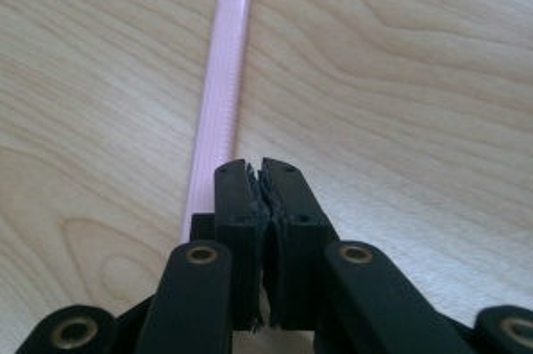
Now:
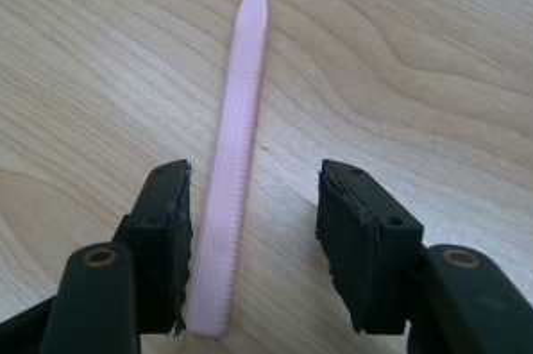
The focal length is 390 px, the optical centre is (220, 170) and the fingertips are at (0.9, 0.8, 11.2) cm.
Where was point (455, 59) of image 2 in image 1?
[437, 18]
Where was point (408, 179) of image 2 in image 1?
[399, 129]
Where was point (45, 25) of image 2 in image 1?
[36, 14]
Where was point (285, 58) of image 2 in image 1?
[269, 27]
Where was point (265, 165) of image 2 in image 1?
[253, 124]
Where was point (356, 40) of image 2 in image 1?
[339, 7]
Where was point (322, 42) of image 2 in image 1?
[305, 11]
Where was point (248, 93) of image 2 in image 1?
[231, 59]
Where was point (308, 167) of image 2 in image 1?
[296, 124]
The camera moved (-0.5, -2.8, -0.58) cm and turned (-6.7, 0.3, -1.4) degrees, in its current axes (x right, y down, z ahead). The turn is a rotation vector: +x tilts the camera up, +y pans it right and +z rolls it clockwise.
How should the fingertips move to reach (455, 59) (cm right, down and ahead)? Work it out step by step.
In image 1: (437, 18)
Lens distortion: small
Corrected for the turn = (437, 18) rotated by (6.7, -0.3, 1.4) degrees = (450, -31)
Disparity in y = -31 - 59 = -90 px
Pixels from centre = -31 - 170 = -201 px
Depth = (focal length * move down - pixels from centre * move ahead) / disparity = (390 * (-2.8) - (-201) * (-0.58)) / (-90) = (-1092 - 116.58) / (-90) = -1208.58 / (-90) = 13.4 cm
Right of the camera ≈ 8.2 cm
Down from the camera ≈ -3.9 cm
From the fingertips = (right, down, depth) - fingertips = (8.2, -3.9, 13.4) - (0.9, 0.8, 11.2) = (7.3, -4.7, 2.2) cm
Between the fingers? no
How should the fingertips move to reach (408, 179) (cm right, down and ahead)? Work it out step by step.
In image 1: (399, 129)
Lens distortion: small
Corrected for the turn = (399, 129) rotated by (6.7, -0.3, 1.4) degrees = (401, 87)
Disparity in y = 87 - 179 = -92 px
Pixels from centre = 87 - 170 = -83 px
Depth = (focal length * move down - pixels from centre * move ahead) / disparity = (390 * (-2.8) - (-83) * (-0.58)) / (-92) = (-1092 - 48.14) / (-92) = -1140.14 / (-92) = 12.4 cm
Right of the camera = (x - centre x) * depth / focal length = (408 - 220) * 12.4 / 390 = 6.0 cm
Down from the camera = (y - centre y) * depth / focal length = (179 - 170) * 12.4 / 390 = 0.3 cm
From the fingertips = (right, down, depth) - fingertips = (6.0, 0.3, 12.4) - (0.9, 0.8, 11.2) = (5.1, -0.5, 1.2) cm
Between the fingers? no
